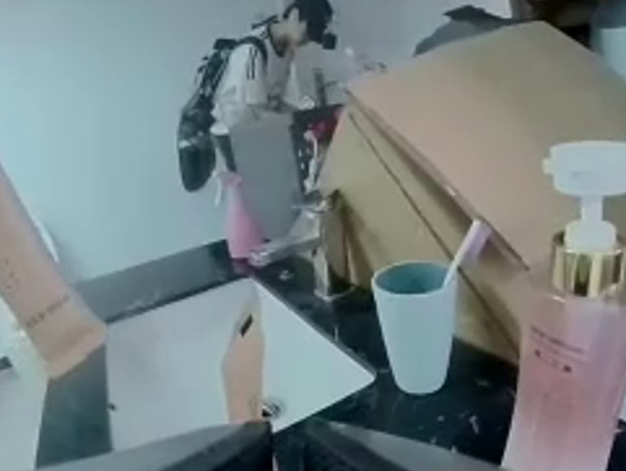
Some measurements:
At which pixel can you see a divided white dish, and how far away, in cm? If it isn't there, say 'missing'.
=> missing
At which pixel can you see the cup, and how far away, in cm? If it isn't there, say 'missing'.
=> [416, 326], 35.3 centimetres
Where in the image do you see any package, and how far from the camera (in cm)? If it isn't there, say 'missing'.
=> [6, 253], 21.1 centimetres
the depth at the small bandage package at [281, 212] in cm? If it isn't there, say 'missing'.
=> missing
